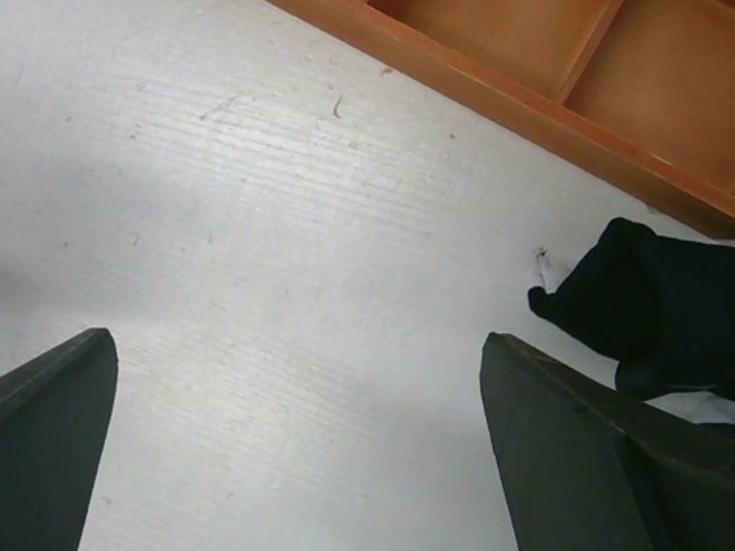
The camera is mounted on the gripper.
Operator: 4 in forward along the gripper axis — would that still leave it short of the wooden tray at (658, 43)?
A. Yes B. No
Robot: A
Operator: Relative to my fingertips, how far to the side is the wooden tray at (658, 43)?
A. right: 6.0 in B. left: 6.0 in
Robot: A
